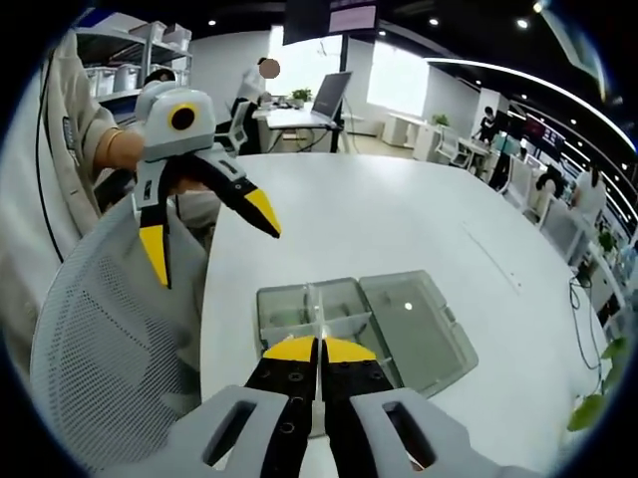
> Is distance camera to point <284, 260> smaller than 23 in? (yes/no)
Yes.
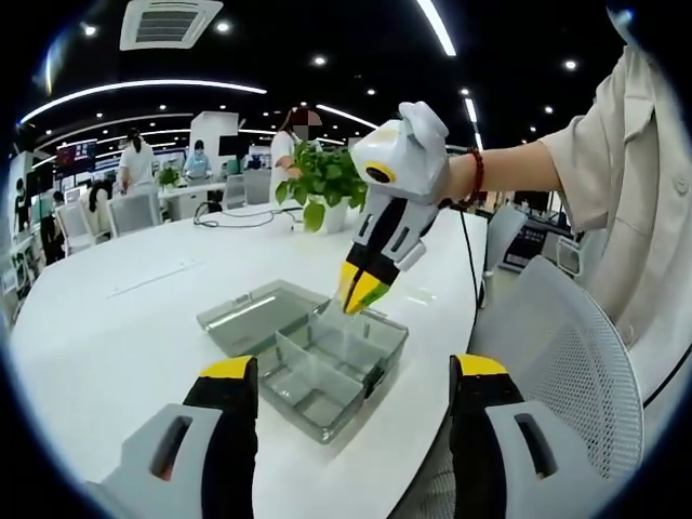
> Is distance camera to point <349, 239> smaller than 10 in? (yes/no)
No.
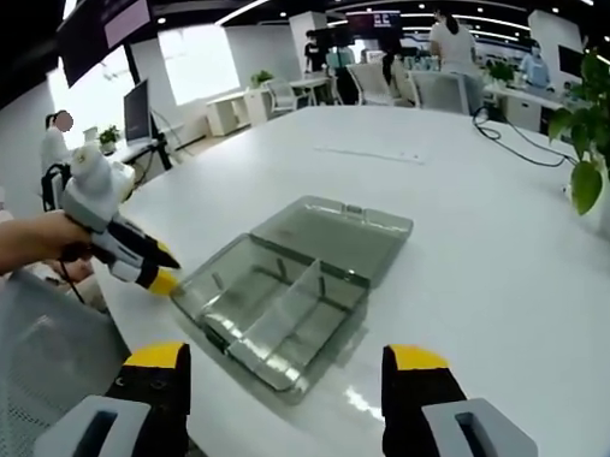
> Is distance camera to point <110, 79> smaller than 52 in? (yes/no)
No.
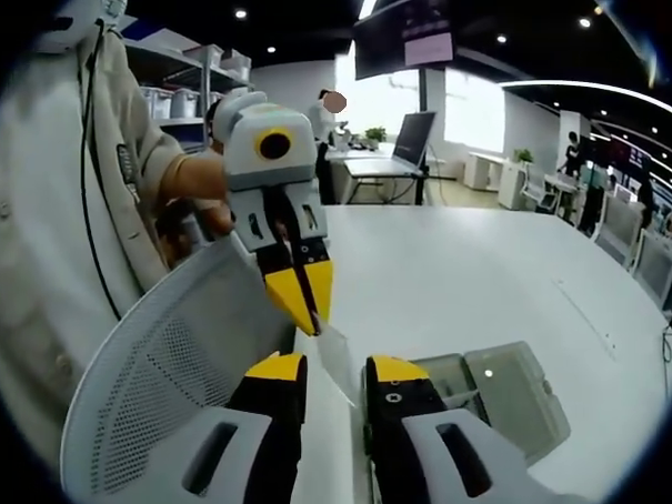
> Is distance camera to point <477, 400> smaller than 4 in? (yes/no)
No.
